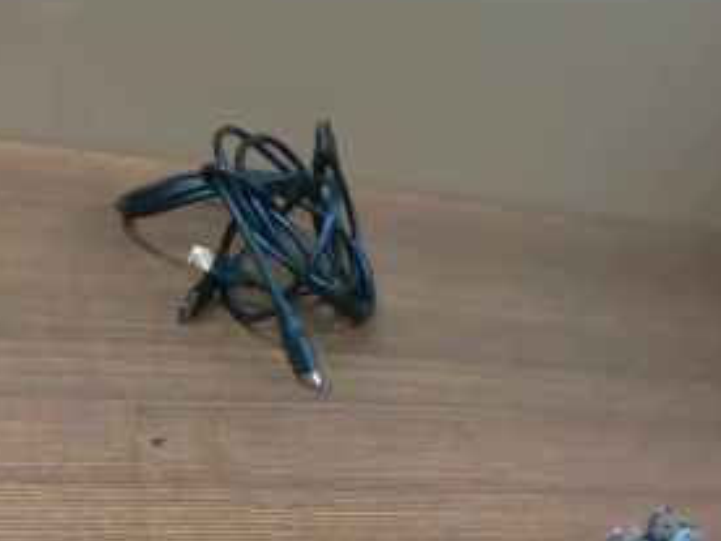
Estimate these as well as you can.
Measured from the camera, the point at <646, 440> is 19.0in away.
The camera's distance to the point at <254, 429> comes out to 15.2in.
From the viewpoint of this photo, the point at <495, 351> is 20.3in away.
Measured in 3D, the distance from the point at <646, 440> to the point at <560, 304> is 5.3in.
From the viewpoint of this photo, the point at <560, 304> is 23.5in away.
